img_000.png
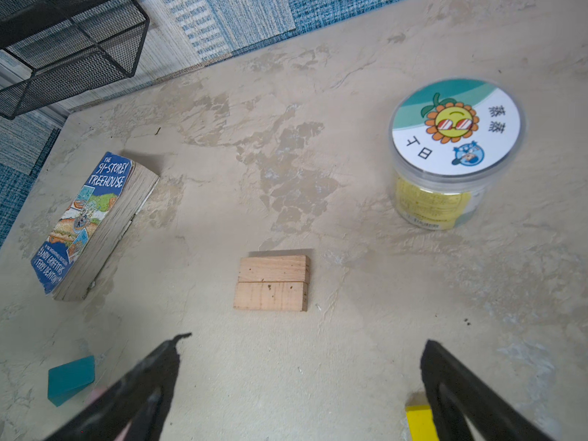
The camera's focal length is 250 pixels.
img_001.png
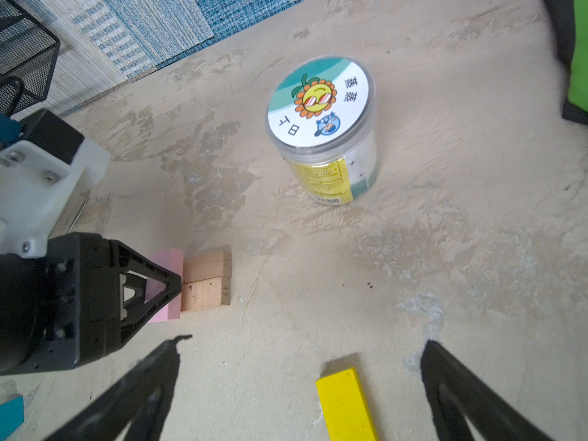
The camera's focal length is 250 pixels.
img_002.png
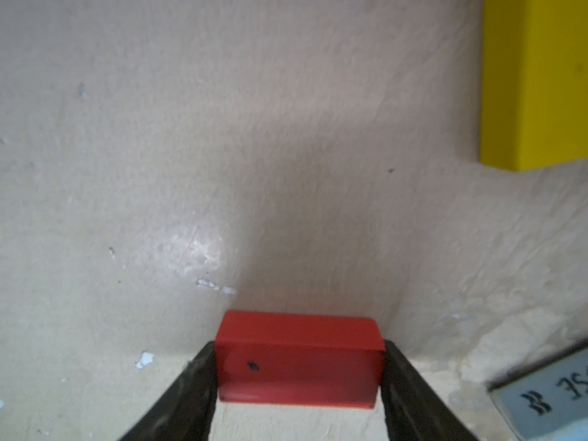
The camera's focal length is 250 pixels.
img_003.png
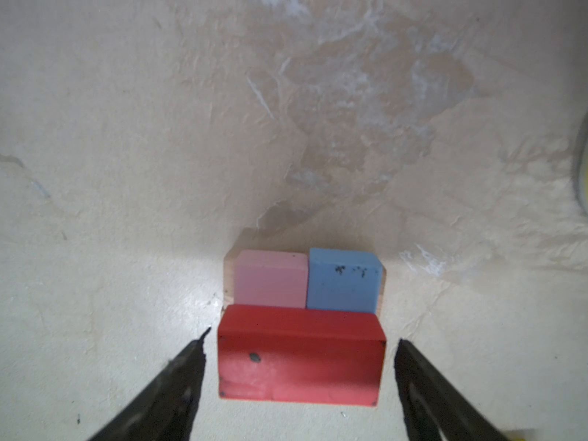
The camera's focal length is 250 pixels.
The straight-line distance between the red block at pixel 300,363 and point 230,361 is 1.0 inches.
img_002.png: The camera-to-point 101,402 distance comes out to 4.7 inches.
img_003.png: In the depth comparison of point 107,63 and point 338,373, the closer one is point 338,373.
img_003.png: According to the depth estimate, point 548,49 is 4.1 inches from the camera.
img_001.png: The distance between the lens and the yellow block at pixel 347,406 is 6.7 inches.
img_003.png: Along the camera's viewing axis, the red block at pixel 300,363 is 3.5 inches out.
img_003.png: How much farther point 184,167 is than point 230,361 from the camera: 1.1 inches.
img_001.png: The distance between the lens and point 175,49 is 17.9 inches.
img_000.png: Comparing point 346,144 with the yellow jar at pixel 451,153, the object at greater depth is point 346,144.
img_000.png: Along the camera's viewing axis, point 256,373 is 9.4 inches out.
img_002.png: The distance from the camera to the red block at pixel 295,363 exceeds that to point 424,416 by 0.9 inches.
